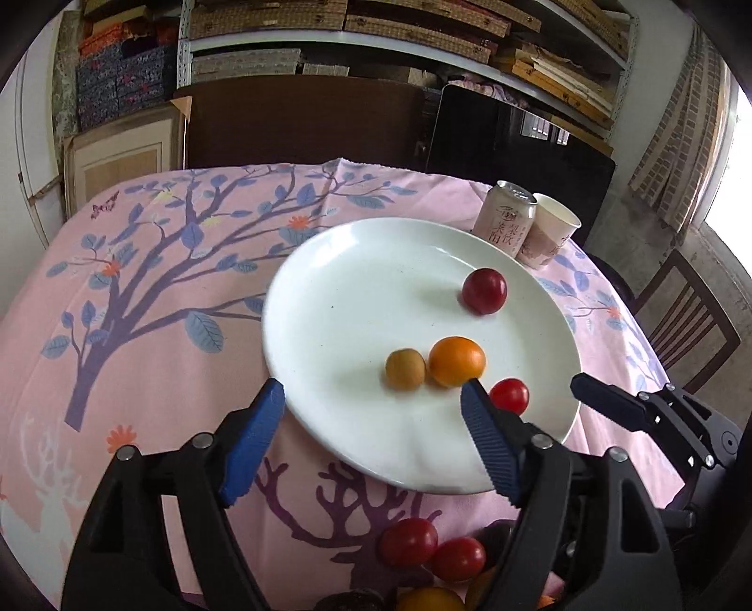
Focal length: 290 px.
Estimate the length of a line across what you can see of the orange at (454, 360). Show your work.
Real size ~ 3.8 cm
Endpoints: (429, 371), (481, 349)
Size in the image = sqrt((481 - 429)**2 + (371 - 349)**2) = 56 px
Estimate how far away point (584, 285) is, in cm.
32.7
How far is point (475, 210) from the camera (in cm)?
42.1
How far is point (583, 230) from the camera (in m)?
1.138
